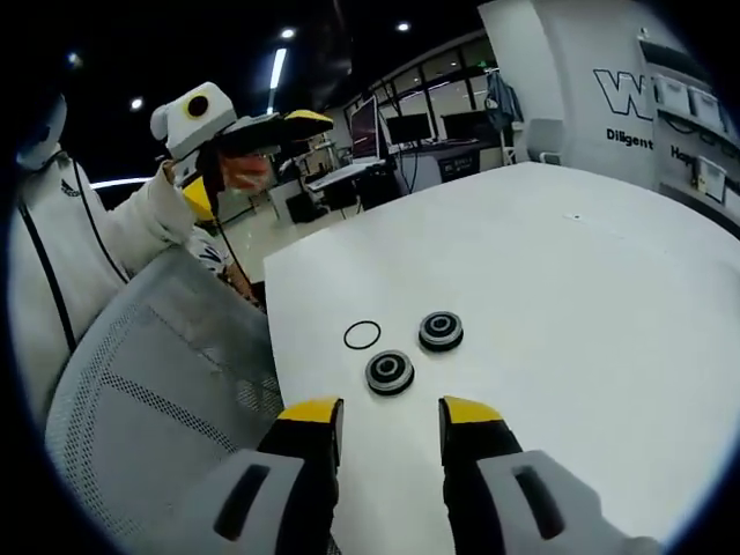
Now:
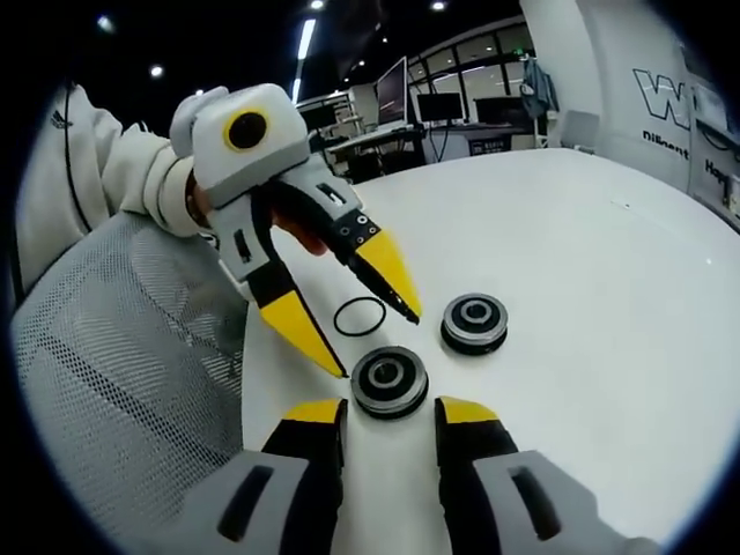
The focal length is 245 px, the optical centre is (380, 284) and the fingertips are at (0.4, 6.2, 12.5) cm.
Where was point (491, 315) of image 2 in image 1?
[451, 325]
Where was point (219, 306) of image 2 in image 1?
[245, 336]
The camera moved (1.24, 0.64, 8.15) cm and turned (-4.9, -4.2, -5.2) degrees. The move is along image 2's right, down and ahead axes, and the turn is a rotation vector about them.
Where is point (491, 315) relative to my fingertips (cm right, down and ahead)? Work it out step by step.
Same point in image 1: (451, 325)
Lens distortion: too large to triangulate
Estimated depth ≈ 14.0 cm
Right of the camera ≈ 6.9 cm
Down from the camera ≈ 1.9 cm
Offset = (right, down, depth) - fingertips = (6.9, 1.9, 14.0) - (0.4, 6.2, 12.5) = (6.5, -4.3, 1.5) cm
Between the fingers? no
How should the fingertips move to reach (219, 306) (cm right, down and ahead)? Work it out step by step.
Same point in image 1: (245, 336)
Lens distortion: too large to triangulate
Estimated depth ≈ 22.7 cm
Right of the camera ≈ -17.8 cm
Down from the camera ≈ 2.5 cm
Offset = (right, down, depth) - fingertips = (-17.8, 2.5, 22.7) - (0.4, 6.2, 12.5) = (-18.2, -3.7, 10.2) cm
Between the fingers? no
